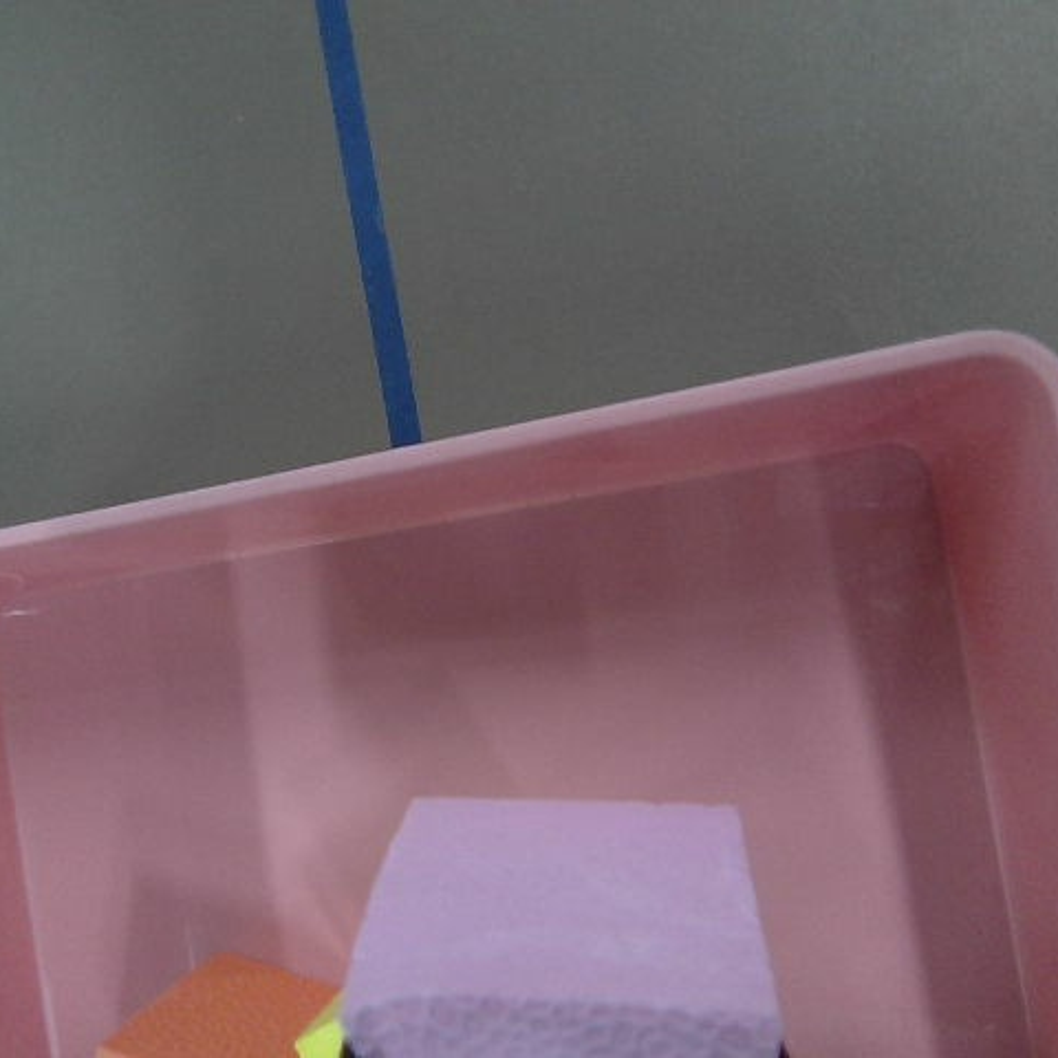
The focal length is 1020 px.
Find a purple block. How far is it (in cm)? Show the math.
Position in the image: (534, 926)
Edge pixels: (364, 927), (759, 927)
Size in pixels = 759 - 364 = 395 px
Actual size ≈ 4.7 cm
Distance = focal length × actual size / size in pixels = 1020 × 4.7 / 395 = 12.1 cm
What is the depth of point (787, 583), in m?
0.274
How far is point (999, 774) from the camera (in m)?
0.256
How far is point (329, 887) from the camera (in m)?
0.314
